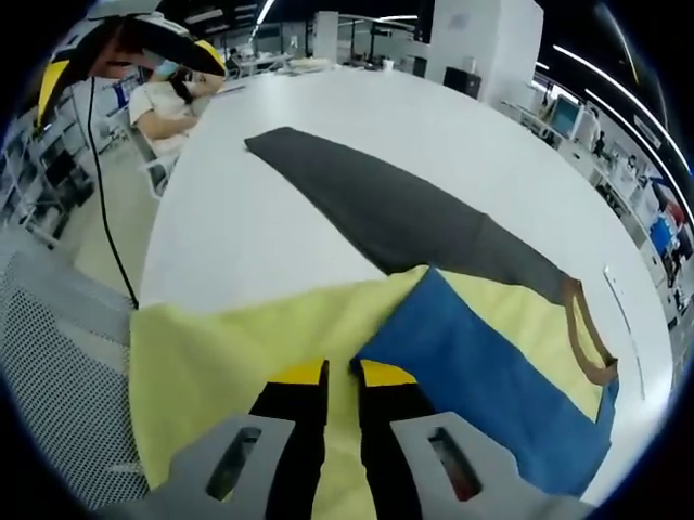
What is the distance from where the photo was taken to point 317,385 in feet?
0.281

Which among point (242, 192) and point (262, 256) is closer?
point (262, 256)

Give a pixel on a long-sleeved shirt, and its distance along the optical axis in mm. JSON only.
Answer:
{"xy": [380, 206], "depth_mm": 212}

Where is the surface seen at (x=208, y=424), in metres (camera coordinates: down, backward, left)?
(0.097, -0.092, 0.079)

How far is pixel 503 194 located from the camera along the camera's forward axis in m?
0.250

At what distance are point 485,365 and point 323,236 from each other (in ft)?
0.510

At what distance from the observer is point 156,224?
0.195m

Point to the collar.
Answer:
(586, 336)

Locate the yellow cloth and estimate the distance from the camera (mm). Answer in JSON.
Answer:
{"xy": [218, 358], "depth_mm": 116}

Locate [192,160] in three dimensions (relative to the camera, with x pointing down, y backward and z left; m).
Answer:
(-0.156, -0.278, 0.234)

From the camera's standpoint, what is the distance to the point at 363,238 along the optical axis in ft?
0.610

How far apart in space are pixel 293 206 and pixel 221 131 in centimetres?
30.1

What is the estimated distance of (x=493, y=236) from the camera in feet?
0.639

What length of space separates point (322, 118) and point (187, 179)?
25.7 cm

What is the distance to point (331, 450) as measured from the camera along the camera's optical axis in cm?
9.1

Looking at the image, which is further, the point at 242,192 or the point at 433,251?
the point at 242,192

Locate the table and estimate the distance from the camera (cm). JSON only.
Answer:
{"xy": [271, 237], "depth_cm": 18.5}

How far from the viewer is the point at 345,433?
0.097m

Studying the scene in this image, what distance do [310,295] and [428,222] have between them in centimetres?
12.8

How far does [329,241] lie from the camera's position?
18.5 centimetres

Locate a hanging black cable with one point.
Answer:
(100, 184)

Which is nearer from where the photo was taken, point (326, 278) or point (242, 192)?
point (326, 278)
